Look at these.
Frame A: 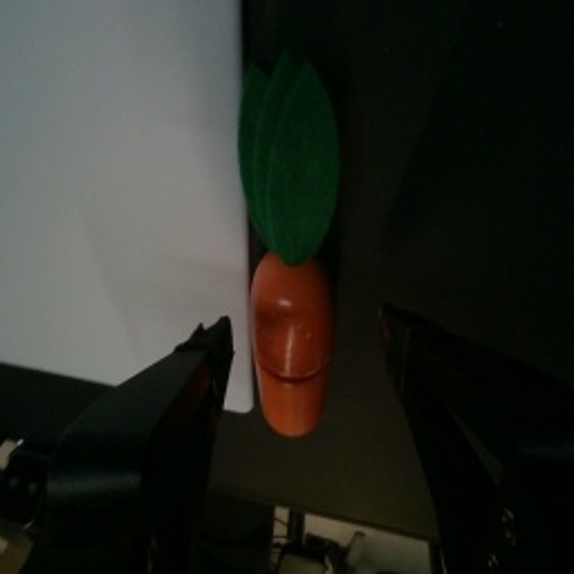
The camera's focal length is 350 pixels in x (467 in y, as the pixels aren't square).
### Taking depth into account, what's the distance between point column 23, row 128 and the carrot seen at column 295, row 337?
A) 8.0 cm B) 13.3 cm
B

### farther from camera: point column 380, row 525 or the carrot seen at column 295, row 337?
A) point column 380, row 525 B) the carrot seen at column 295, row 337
A

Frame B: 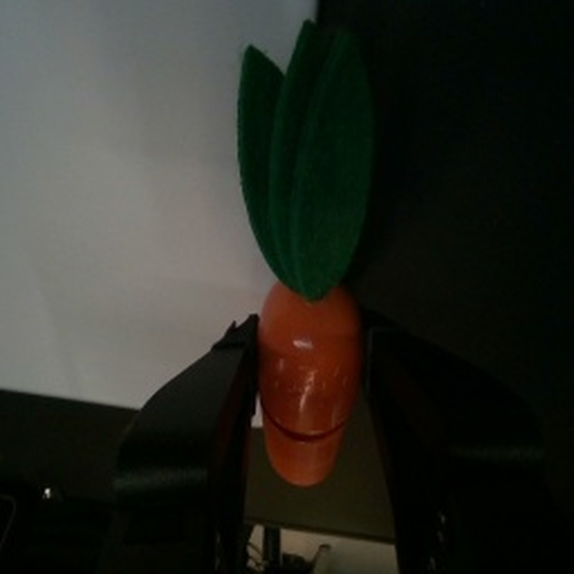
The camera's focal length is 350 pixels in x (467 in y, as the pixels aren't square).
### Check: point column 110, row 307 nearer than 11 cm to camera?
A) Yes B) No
B

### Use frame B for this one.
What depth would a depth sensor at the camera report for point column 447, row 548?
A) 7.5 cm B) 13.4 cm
A

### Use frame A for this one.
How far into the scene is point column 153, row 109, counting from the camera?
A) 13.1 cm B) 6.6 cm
A

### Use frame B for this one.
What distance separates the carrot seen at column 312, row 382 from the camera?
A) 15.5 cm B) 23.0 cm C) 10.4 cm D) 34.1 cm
C

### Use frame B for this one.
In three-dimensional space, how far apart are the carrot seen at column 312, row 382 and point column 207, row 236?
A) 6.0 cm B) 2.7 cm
A

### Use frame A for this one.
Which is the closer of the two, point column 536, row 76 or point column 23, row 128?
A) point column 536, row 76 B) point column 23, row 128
A

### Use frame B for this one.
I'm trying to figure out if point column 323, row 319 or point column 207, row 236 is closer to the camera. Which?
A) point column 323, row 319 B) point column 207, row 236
A

